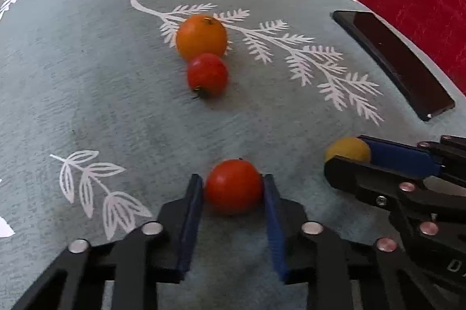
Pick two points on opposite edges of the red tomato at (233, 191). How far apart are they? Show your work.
Actual size ≈ 2.7 cm
Edge pixels: (233, 159), (233, 215)
Size in pixels = 215 − 159 = 56 px
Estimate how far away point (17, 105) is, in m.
0.147
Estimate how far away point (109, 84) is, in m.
0.167
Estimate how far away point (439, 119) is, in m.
0.174
